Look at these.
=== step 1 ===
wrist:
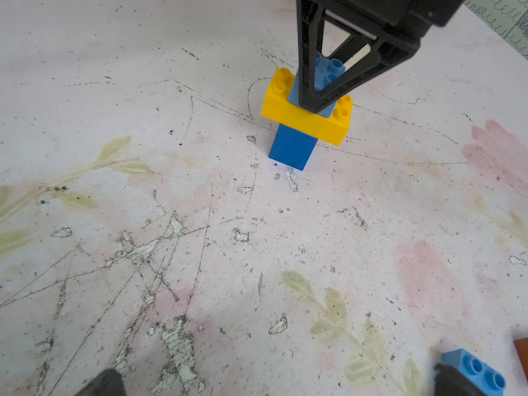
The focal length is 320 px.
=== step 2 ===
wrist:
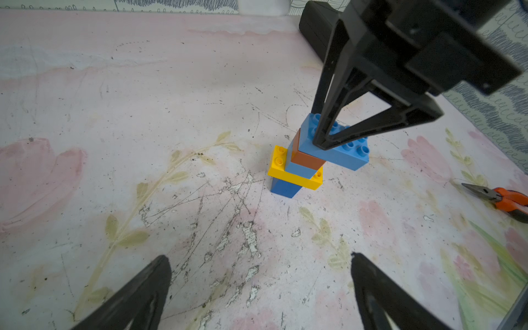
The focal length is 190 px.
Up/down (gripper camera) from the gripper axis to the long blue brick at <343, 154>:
up
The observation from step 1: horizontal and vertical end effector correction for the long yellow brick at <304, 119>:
right: 1.8 cm, then up: 3.7 cm
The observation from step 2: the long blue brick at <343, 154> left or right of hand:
right
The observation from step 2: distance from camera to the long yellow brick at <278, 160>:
21.7 cm
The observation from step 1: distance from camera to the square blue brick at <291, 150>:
25.8 cm
